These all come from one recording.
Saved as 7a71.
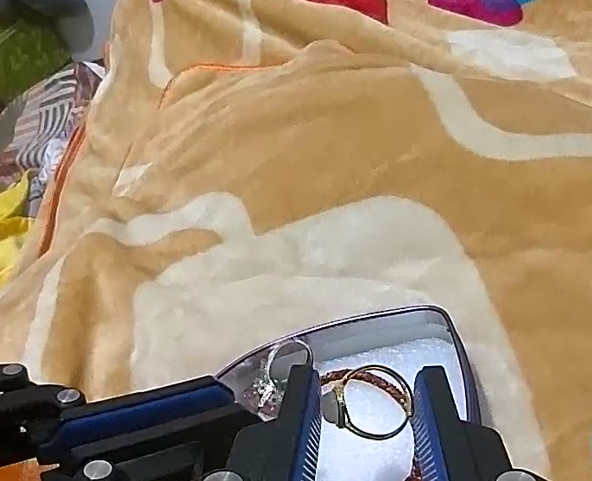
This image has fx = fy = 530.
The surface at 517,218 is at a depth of 22.4 cm.
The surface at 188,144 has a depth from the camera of 34.5 cm.
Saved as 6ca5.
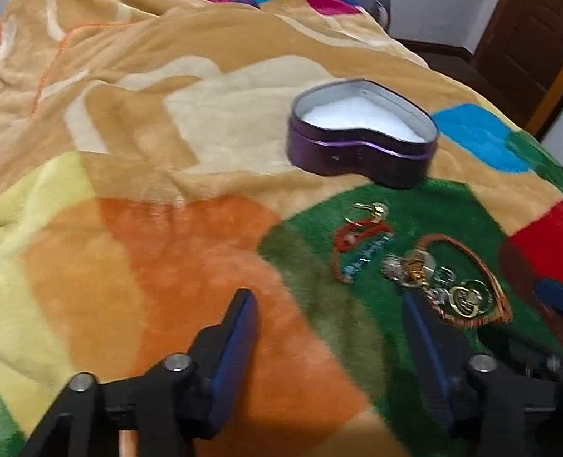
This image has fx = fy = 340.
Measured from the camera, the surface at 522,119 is 149.2 cm away.
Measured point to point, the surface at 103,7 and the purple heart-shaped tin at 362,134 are 49.7 cm apart.
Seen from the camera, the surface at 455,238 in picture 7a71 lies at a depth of 23.0 cm.
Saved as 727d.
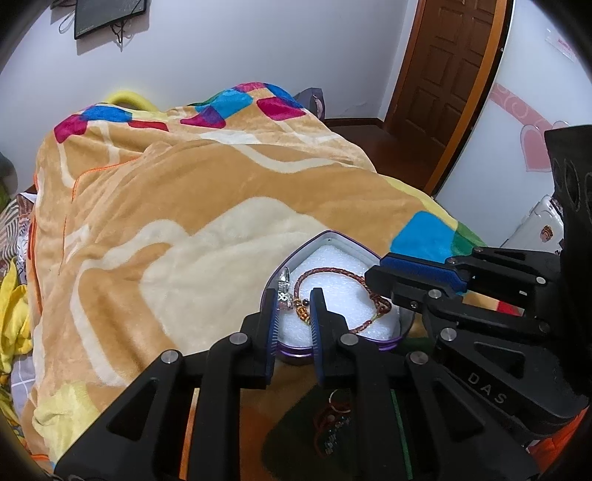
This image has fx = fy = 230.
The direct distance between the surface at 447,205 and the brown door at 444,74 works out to 109.4 cm.
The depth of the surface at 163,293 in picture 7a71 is 27.0 cm.
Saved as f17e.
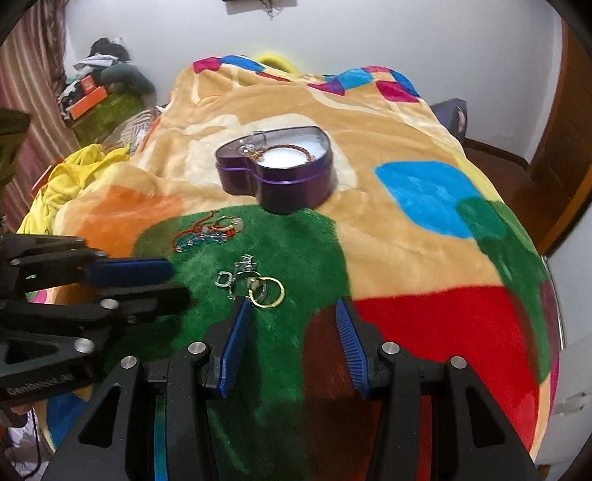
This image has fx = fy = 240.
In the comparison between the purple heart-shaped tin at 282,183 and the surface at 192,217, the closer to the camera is the purple heart-shaped tin at 282,183.
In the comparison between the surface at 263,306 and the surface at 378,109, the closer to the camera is the surface at 263,306.
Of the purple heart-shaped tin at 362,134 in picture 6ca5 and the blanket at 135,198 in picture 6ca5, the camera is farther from the purple heart-shaped tin.
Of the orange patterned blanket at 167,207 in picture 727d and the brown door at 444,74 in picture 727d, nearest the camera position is the orange patterned blanket.
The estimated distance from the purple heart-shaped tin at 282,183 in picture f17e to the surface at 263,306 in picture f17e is 7.6 cm.
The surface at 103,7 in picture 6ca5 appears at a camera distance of 40.8 cm.
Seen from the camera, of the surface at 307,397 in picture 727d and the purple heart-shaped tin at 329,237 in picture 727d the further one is the purple heart-shaped tin at 329,237 in picture 727d.
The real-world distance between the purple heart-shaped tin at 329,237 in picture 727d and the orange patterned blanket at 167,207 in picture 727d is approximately 15.5 cm.
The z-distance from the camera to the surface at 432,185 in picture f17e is 17.5 cm.
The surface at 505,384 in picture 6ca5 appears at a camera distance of 6.2 cm.
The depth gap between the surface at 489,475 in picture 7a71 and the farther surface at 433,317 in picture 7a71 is 9.8 cm.
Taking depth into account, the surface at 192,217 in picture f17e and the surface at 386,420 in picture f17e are 18.3 cm apart.
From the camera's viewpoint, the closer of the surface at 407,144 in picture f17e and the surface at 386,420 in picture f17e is the surface at 386,420 in picture f17e.
